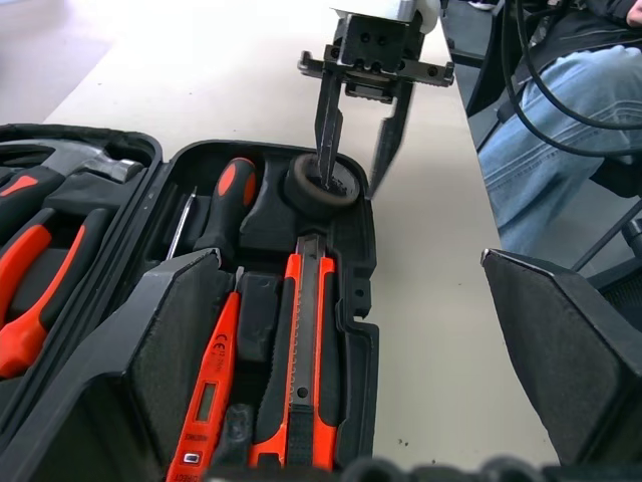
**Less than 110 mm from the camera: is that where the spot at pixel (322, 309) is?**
No

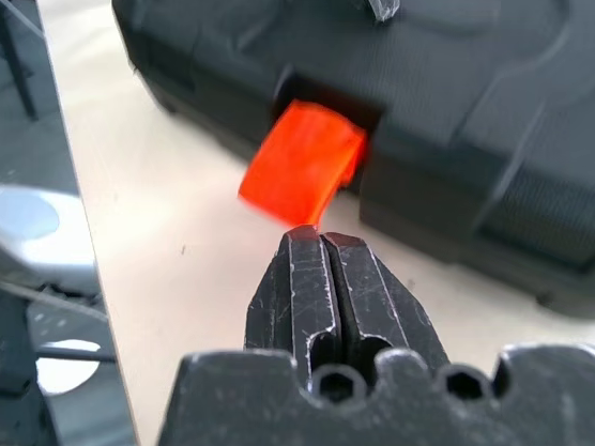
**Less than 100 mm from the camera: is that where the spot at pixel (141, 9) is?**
No

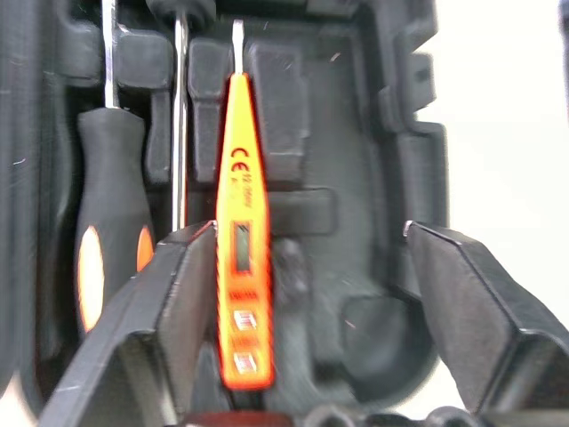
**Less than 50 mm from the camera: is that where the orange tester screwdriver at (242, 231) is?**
No

